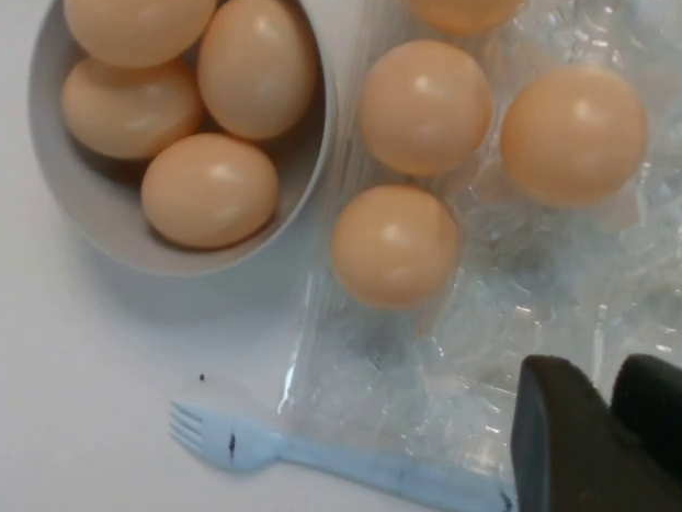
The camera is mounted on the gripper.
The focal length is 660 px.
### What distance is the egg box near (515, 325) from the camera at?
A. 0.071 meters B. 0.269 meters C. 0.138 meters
B.

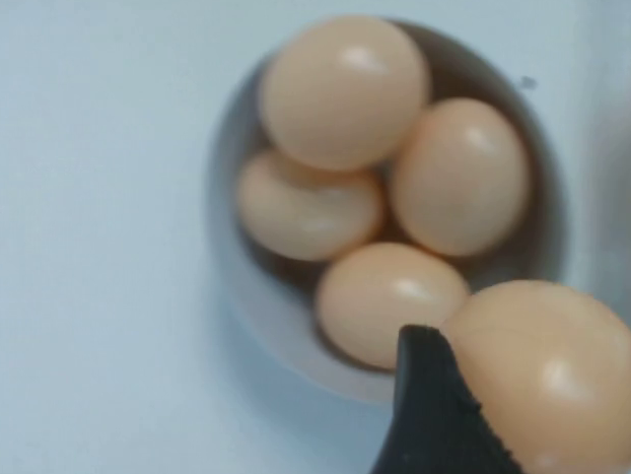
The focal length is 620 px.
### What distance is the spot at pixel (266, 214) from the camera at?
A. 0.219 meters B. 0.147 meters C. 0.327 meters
A.

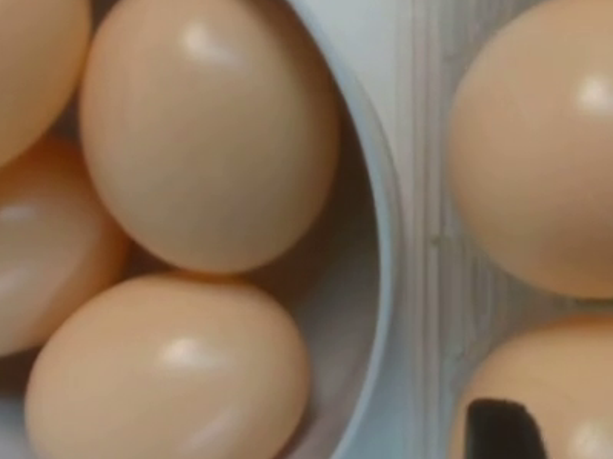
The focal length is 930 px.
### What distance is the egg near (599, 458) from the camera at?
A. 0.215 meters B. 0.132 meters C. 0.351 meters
B.

